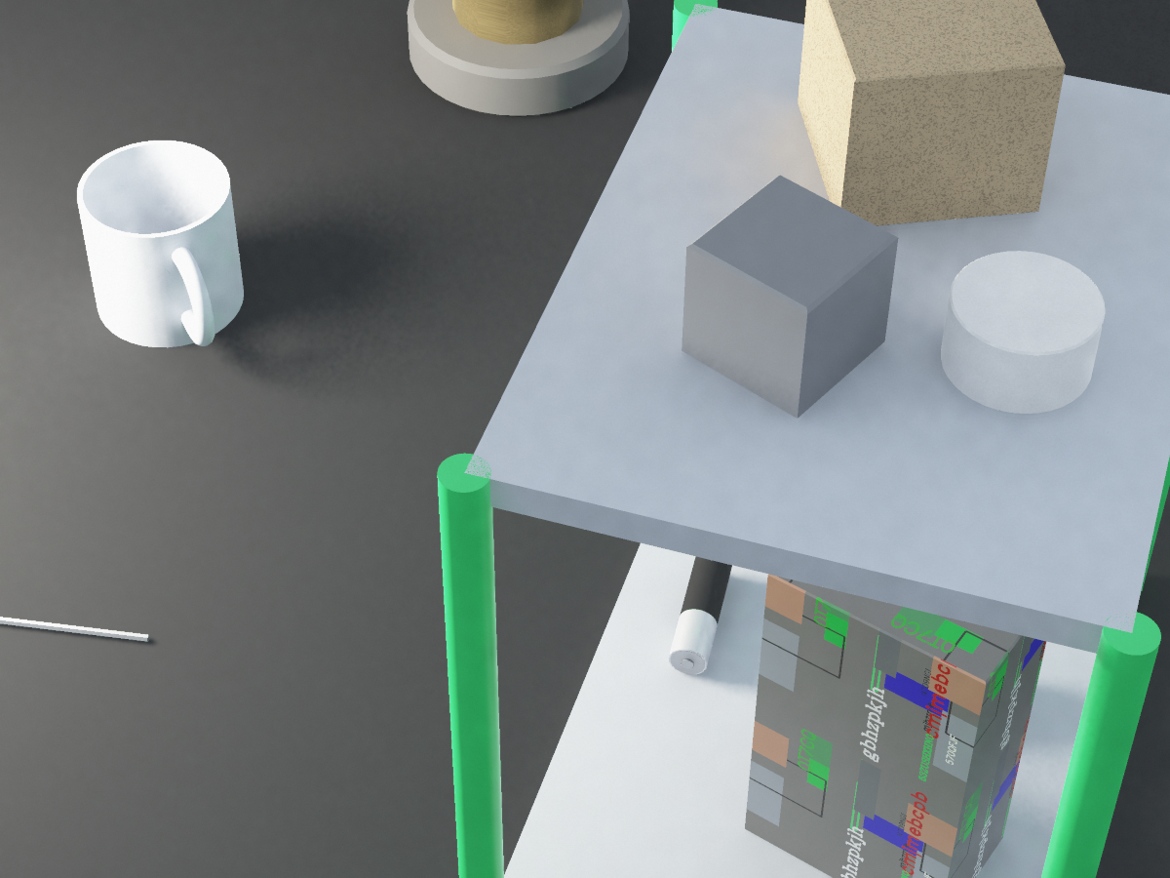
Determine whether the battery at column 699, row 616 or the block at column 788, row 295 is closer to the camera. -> The block.
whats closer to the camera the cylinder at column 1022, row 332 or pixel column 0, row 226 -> The cylinder at column 1022, row 332.
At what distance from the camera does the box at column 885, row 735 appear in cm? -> 96.5 centimetres.
